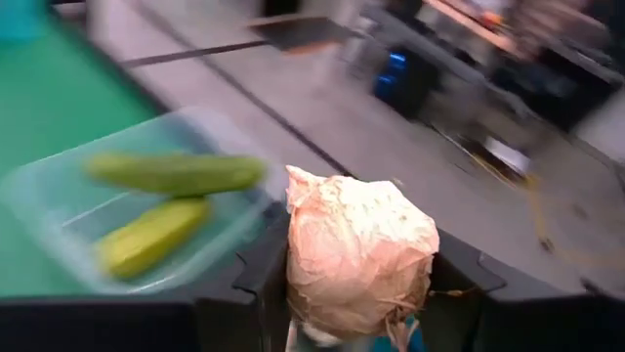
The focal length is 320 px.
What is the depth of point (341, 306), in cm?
7.7
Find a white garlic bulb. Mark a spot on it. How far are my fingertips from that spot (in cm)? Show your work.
Where the fingertips would meet: at (340, 230), depth ≈ 10.9 cm
White garlic bulb: at (360, 248), depth ≈ 7.6 cm
Forward = object depth − fingertip depth = 7.6 − 10.9 = -3.3 cm
Right of the fingertips ≈ 0.2 cm
Down from the fingertips ≈ -0.1 cm
Distance = √(forward² + right² + down²) = √((-3.3)² + 0.2² + (-0.1)²) = 3.3 cm
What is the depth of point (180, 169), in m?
0.324
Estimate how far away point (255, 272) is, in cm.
6.8
